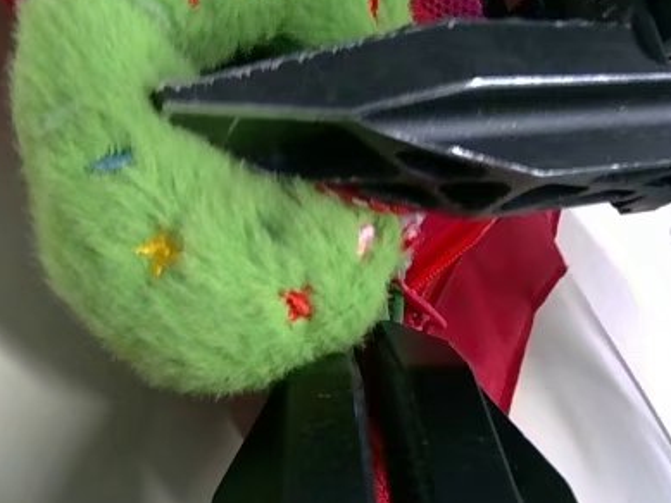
**Can you tell how far pixel (497, 190) is from the camera?**
0.08 m.

**Can you tell how far pixel (399, 42) is from the camera?**
0.08 m.

**Can you tell how far pixel (145, 52) is from the camera?**
0.07 m.

**Can you tell how far pixel (537, 359) is from the camera?**
0.22 m.

